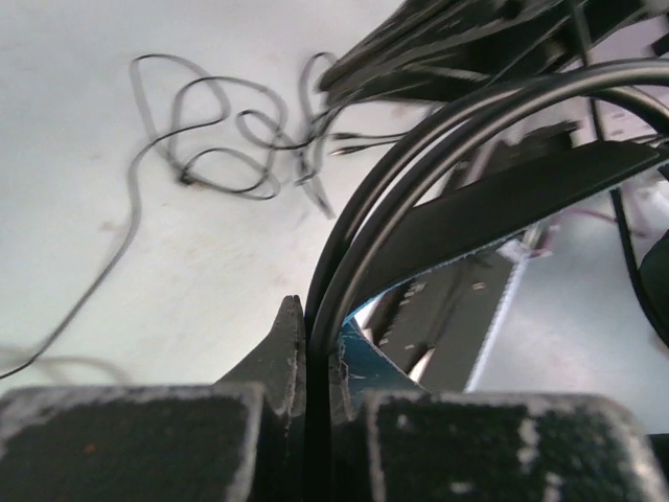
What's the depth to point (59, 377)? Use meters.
0.37
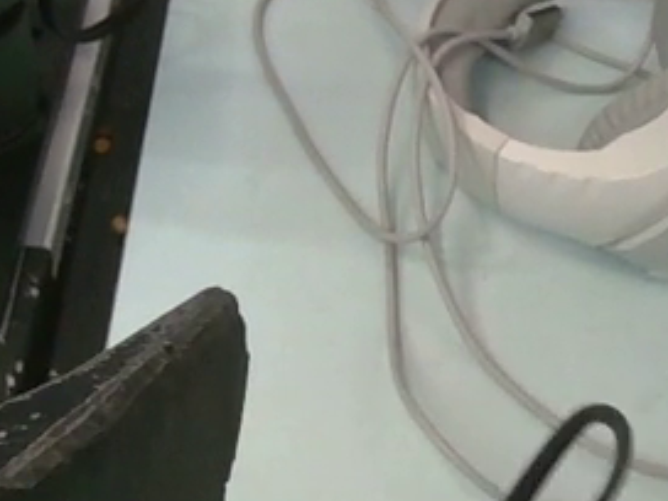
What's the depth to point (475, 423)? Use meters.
0.40
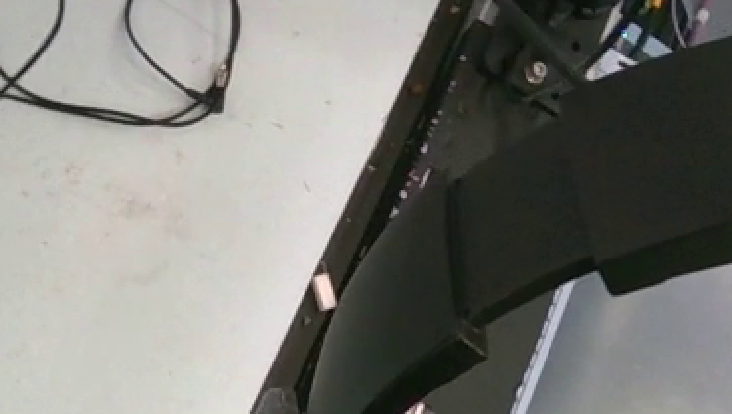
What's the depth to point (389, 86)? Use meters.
0.54
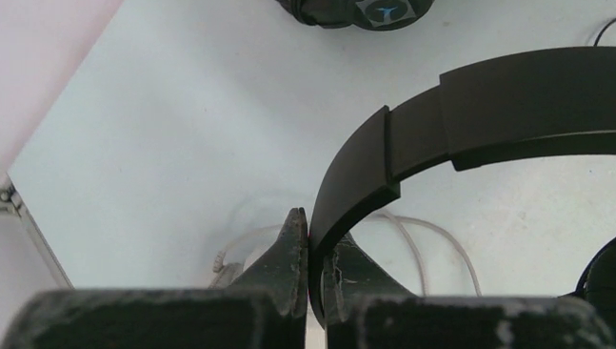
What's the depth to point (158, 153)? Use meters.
0.52
